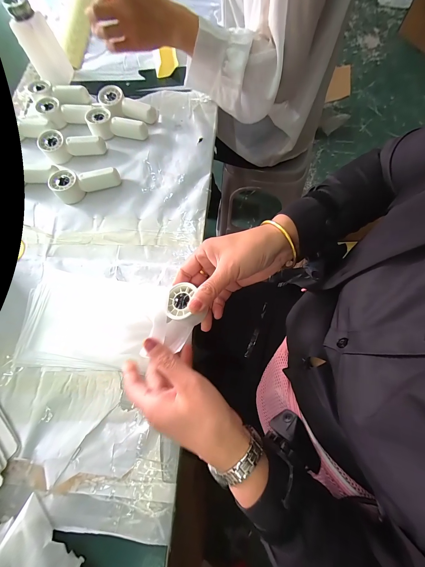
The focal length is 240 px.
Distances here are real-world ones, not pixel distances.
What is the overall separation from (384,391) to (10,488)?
0.433 meters

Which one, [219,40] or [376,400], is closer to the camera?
[376,400]

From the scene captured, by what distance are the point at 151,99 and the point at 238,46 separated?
214mm

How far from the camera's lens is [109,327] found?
348 millimetres

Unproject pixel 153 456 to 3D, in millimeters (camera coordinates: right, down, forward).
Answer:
(-73, 215, 299)

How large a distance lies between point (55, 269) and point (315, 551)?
0.458 metres

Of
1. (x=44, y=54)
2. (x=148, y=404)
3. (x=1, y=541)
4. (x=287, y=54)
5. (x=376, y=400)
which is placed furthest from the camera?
(x=44, y=54)

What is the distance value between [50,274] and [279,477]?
408mm

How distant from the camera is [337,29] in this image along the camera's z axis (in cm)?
42.1

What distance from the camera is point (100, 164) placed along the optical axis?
0.457m

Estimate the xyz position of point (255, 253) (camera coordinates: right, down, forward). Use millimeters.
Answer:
(47, -33, 263)

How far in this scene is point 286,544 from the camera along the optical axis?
206 millimetres

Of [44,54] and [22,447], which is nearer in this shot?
[22,447]

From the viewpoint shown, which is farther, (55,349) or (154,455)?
(55,349)

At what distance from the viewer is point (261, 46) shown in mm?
396

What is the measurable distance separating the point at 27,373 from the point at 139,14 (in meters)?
0.530

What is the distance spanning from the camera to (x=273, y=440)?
26.5cm

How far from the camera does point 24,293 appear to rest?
1.229 feet

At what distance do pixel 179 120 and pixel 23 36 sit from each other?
1.022 feet

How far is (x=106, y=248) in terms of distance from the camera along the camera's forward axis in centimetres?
39.4

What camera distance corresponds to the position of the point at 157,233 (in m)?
0.399

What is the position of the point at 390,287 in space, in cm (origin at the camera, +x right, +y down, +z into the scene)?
(14.4, 0.3, 19.5)

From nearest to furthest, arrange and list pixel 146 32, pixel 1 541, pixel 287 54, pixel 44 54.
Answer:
pixel 1 541
pixel 146 32
pixel 287 54
pixel 44 54
